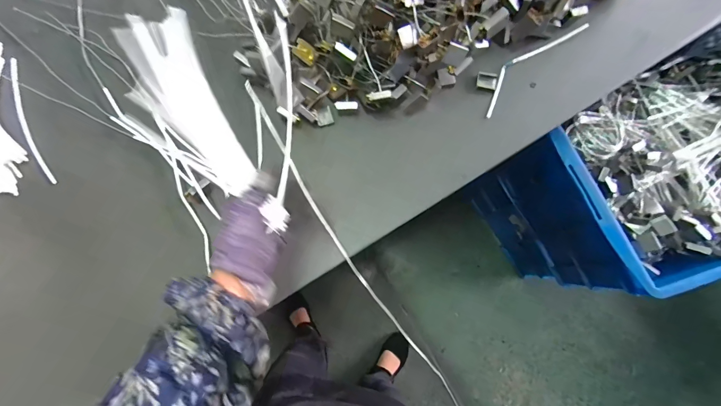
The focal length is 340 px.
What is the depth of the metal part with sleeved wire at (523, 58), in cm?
54.7
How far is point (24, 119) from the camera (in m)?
0.558
